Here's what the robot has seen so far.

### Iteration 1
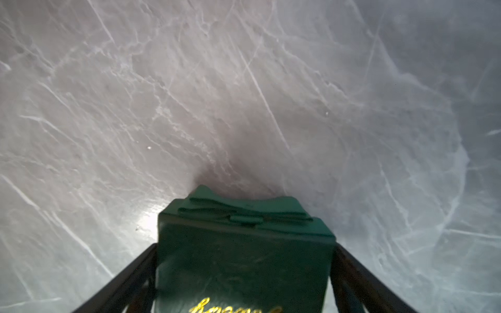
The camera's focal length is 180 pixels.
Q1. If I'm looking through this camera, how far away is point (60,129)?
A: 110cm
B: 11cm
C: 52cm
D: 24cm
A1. B


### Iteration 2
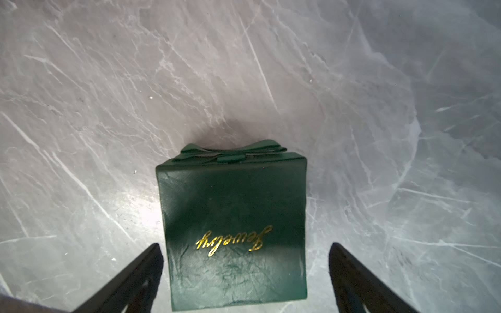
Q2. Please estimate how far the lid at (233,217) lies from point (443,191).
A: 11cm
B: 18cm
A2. B

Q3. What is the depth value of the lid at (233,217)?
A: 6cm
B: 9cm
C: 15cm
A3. B

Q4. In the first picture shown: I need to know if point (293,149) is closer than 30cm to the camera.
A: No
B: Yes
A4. B

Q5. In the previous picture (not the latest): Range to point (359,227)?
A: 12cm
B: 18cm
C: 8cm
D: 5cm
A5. A

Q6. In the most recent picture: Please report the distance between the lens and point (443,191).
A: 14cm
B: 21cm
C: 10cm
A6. A

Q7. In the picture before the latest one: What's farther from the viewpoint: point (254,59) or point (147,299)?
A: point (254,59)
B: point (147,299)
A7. A

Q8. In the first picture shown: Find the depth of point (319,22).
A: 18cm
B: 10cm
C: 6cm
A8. B

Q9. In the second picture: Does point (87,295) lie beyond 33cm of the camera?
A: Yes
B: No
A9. B

